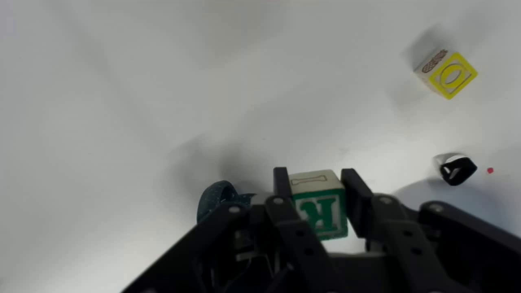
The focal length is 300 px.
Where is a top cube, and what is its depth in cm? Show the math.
Location: (321, 216)
Opposite edges: (314, 171), (326, 240)
Apparent span = √((326 - 314)² + (240 - 171)²) = 70 px
True span ≈ 4.0 cm
Distance from the camera = focal length × true span / apparent span = 300 × 4.0 / 70 = 17.1 cm
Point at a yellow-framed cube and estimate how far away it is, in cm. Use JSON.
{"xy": [453, 76], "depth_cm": 25.4}
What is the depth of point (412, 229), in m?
0.100
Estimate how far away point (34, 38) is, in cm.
28.3
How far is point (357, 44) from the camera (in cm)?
27.3
